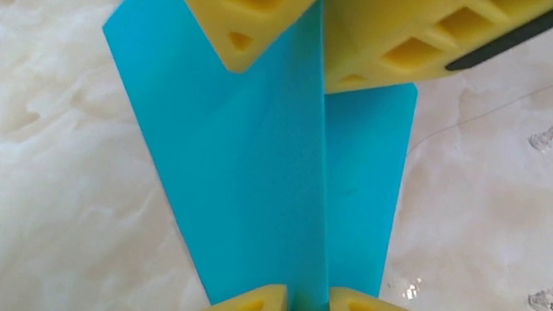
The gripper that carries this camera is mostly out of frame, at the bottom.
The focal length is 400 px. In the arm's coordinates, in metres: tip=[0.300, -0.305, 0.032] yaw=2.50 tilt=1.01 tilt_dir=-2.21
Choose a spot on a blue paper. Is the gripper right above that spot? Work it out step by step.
Blue paper: at (257, 220)
Spot straight below the gripper: (308, 305)
Gap right in the image: about -0.014 m
Gap up in the image: about 0.023 m
Image right, in the arm's axes = (cos(yaw), sin(yaw)) = (cos(2.50), sin(2.50)) = (-0.801, 0.598)
Image up, in the arm's axes = (-sin(yaw), cos(yaw)) = (-0.598, -0.801)
Move = gap right * image right + gap up * image up = -0.014 * (-0.801, 0.598) + 0.023 * (-0.598, -0.801) = (-0.003, -0.027) m
Target = tip + move = (0.300, -0.305) + (-0.003, -0.027) = (0.297, -0.332) m
Length of the move = sqrt((-0.003)^2 + (-0.027)^2) = 0.027 m
Lined up (within 0.02 m)? 0.027 >= 0.02, so no
